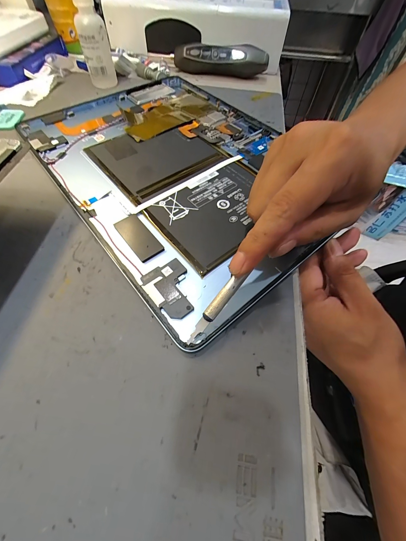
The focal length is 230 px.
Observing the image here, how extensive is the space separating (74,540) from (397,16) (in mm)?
1538

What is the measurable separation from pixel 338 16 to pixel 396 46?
31.0cm

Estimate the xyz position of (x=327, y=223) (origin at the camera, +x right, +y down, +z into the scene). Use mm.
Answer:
(74, -28, 134)

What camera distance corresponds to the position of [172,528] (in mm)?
96

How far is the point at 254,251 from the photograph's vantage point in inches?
4.86

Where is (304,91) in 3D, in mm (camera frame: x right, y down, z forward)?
(743, -1315, 1647)

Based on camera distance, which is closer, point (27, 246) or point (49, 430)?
point (49, 430)

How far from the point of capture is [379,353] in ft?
0.50

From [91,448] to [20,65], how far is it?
1.569 feet

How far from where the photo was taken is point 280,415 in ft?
0.39

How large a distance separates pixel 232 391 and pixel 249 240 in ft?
0.27

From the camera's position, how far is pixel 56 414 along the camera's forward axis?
0.379 ft

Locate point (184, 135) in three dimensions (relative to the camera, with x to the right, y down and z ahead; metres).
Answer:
(-0.019, -0.148, 0.248)

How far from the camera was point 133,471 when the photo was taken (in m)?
0.11

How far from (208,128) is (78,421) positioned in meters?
0.29

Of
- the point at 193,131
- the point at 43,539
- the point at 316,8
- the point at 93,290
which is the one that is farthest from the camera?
the point at 316,8

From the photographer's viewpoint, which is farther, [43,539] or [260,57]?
[260,57]

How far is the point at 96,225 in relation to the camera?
0.18 m

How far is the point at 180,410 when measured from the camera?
0.392 ft

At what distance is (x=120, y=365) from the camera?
0.13 metres

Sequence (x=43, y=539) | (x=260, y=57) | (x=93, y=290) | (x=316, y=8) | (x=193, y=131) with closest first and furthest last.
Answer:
(x=43, y=539) → (x=93, y=290) → (x=193, y=131) → (x=260, y=57) → (x=316, y=8)

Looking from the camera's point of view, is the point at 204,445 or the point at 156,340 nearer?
the point at 204,445

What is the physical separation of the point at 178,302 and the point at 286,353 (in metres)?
0.07
